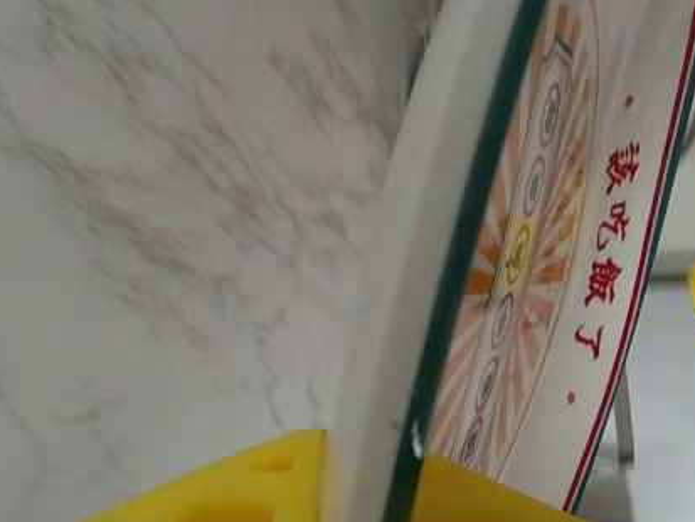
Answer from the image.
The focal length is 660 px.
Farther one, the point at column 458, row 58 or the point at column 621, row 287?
point at column 621, row 287

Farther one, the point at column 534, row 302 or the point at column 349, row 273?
point at column 349, row 273

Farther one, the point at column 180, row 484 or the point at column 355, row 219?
point at column 355, row 219

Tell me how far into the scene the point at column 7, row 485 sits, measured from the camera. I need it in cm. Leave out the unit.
19.9

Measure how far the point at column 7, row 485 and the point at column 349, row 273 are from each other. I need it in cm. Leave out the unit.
24.0

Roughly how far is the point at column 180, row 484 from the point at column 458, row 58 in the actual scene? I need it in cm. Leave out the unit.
5.5

